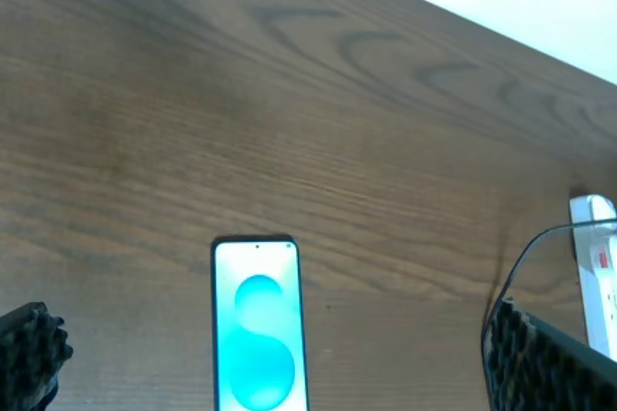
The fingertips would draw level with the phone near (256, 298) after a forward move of 8.5 inches.
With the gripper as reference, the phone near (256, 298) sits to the left.
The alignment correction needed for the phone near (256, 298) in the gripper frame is 0.8 inches to the left and 7.1 inches down.
